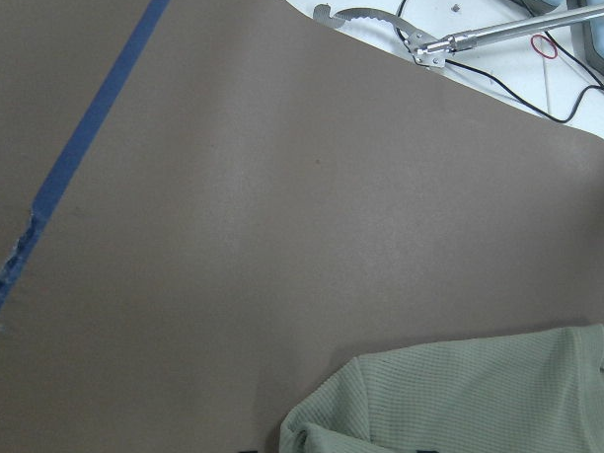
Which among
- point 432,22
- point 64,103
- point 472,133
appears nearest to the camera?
point 64,103

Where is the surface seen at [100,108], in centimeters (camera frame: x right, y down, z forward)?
(-10.6, -6.2, 24.2)

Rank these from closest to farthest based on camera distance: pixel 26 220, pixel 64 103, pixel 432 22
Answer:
pixel 26 220, pixel 64 103, pixel 432 22

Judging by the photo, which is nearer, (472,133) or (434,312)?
(434,312)

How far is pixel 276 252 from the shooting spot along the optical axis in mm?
238

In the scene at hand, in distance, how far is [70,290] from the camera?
19.9cm

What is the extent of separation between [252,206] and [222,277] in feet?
0.14

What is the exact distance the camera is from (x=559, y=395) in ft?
0.82

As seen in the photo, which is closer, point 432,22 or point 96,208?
point 96,208

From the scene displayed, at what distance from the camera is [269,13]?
1.026 feet

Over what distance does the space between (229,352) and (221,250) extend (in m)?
0.05

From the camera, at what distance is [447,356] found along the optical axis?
239mm

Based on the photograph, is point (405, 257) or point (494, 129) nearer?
point (405, 257)

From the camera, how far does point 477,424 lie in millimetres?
228

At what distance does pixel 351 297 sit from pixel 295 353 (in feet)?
0.14

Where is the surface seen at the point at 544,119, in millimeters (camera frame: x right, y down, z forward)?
(191, -84, 359)

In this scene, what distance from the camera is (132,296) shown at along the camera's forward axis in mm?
207

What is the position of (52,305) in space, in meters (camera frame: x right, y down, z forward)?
(-0.105, 0.033, 0.195)

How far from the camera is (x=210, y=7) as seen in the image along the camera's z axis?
0.979 ft

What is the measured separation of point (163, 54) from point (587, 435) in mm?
320

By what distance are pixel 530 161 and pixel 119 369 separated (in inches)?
11.80

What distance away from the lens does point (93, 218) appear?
0.22 metres

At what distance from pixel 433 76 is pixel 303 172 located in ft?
0.48
